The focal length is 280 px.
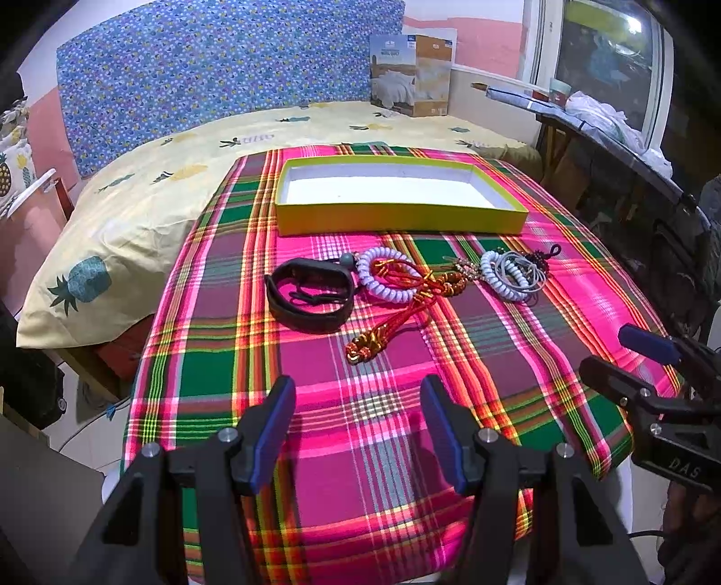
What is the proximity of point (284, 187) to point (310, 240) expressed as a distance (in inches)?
4.05

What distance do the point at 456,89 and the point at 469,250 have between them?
5.228 feet

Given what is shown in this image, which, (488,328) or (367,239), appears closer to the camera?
(488,328)

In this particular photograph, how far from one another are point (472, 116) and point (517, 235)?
56.68 inches

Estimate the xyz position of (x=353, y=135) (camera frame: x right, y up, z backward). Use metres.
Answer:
(-0.010, 0.593, -0.812)

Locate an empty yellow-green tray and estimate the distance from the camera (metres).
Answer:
(397, 220), 0.256 metres

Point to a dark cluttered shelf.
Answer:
(631,148)

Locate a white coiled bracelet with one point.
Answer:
(383, 280)

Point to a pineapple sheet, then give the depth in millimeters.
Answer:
(157, 193), 489 millimeters

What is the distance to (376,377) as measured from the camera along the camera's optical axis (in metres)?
0.162

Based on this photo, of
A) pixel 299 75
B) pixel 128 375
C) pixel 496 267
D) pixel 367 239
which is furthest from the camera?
pixel 299 75

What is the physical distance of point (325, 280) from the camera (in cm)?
20.6

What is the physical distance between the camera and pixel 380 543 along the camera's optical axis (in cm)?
9.7

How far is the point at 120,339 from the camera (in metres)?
0.518

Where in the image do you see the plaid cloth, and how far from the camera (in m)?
(405, 390), 0.156 m

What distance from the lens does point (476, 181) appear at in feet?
1.180

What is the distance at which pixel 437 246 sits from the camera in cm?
25.6

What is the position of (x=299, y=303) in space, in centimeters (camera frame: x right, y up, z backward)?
(-4.2, 0.4, -19.9)

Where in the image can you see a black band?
(309, 302)

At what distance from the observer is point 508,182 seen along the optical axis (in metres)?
0.418

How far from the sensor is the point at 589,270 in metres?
0.261

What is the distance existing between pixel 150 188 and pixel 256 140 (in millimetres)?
417

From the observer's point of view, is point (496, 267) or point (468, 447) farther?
point (496, 267)
